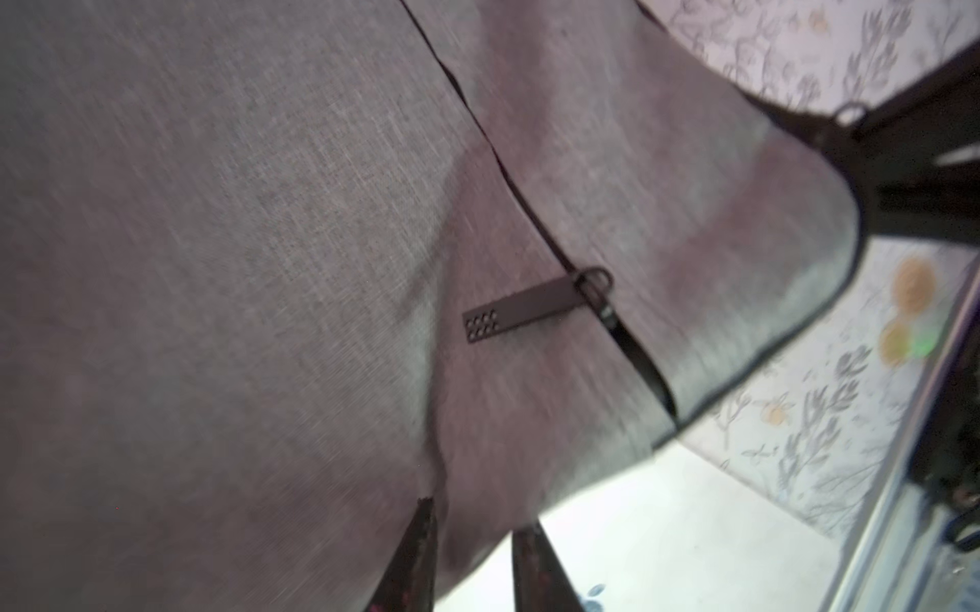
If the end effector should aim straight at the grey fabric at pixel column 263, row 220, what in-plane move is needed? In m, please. 0.070 metres left, 0.063 metres up
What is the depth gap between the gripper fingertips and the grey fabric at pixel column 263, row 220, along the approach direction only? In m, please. 0.048 metres
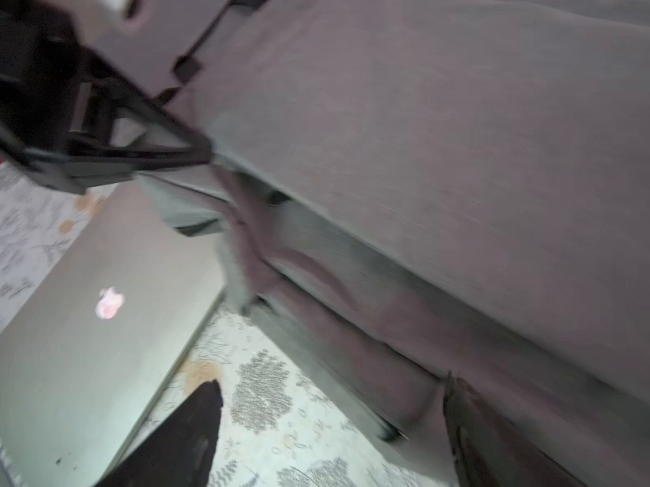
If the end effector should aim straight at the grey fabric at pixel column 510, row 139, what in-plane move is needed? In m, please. 0.109 metres right, 0.065 metres up
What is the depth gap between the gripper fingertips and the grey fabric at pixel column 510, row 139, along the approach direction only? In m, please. 0.118 metres
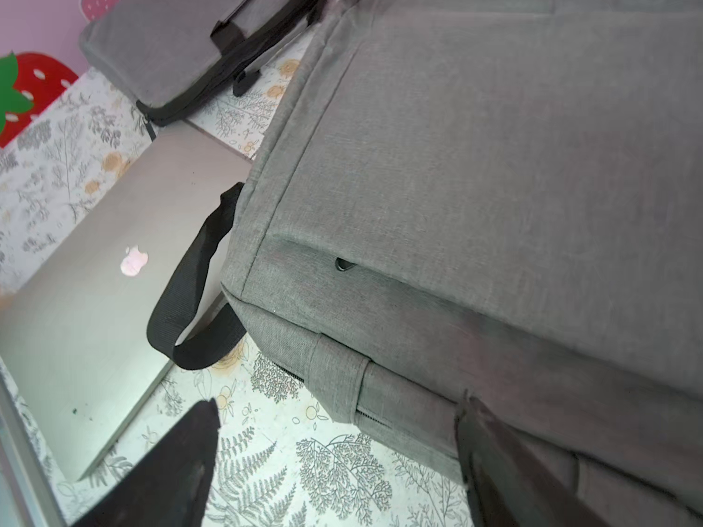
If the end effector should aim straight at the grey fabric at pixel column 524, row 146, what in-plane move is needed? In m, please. 0.117 metres right, 0.050 metres up
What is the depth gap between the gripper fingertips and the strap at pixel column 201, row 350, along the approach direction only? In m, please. 0.143 metres
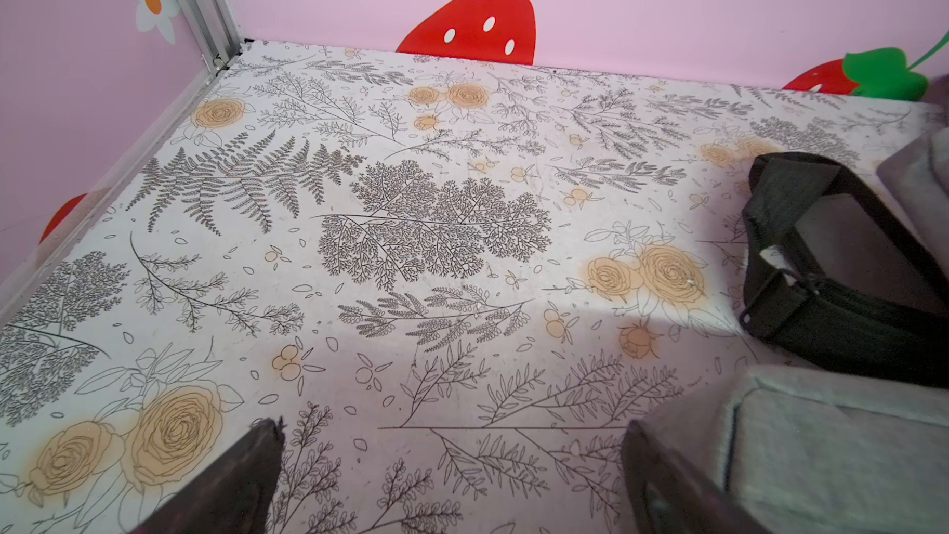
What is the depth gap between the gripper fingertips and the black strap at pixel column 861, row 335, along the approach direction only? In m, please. 0.061 metres
